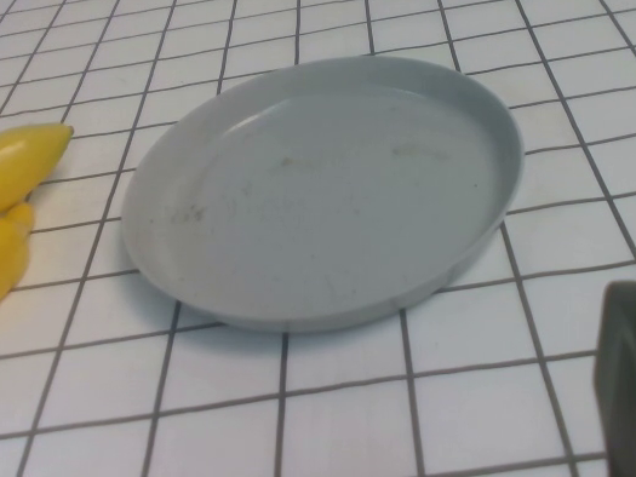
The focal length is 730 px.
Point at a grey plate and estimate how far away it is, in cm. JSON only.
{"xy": [326, 188], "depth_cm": 36.3}
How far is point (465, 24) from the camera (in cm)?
46.8
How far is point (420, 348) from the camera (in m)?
0.283
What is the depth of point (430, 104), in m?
0.398
